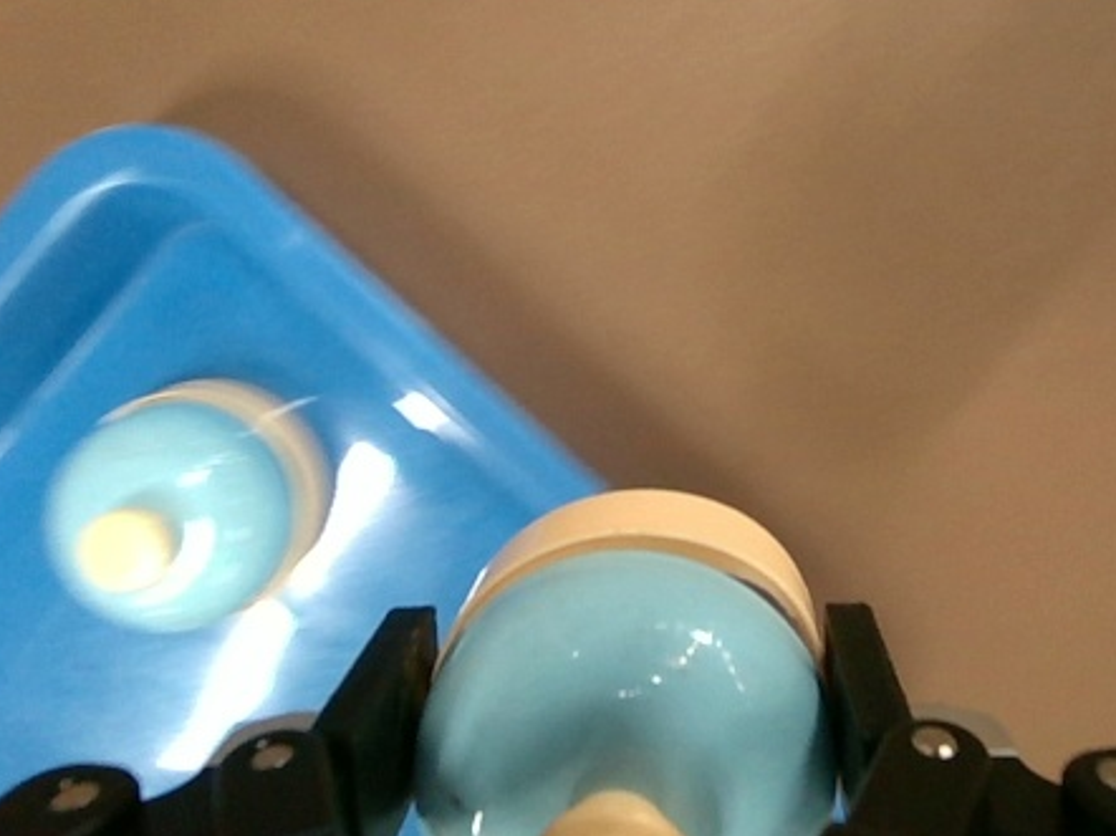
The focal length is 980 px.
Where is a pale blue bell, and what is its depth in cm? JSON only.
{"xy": [627, 688], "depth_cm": 11.3}
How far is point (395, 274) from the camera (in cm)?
26.7
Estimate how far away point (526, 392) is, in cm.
27.0
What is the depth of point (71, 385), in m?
0.26
